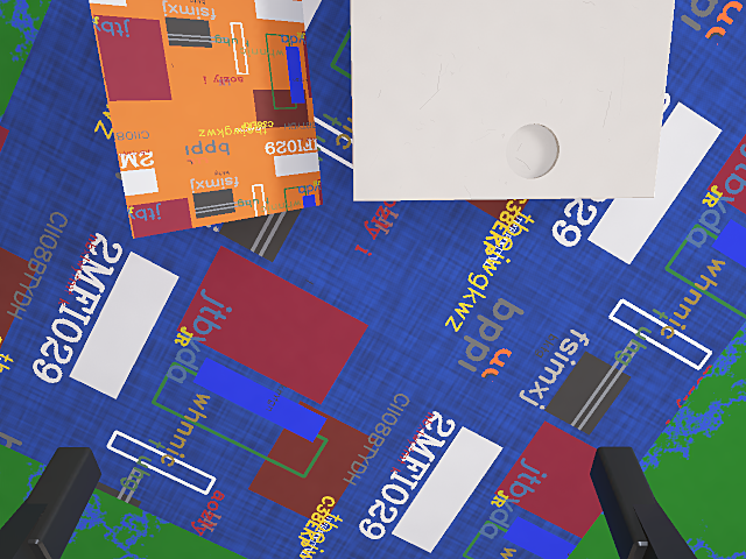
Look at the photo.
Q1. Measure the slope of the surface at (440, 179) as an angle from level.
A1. 0°

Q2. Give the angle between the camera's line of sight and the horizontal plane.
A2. 76°

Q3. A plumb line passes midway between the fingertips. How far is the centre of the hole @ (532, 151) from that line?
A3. 104 mm

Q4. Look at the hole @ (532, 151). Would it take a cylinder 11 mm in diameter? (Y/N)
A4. Y

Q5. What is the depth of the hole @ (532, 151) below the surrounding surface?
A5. 3 mm

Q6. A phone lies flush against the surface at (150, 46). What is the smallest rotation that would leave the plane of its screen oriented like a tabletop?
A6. 43°

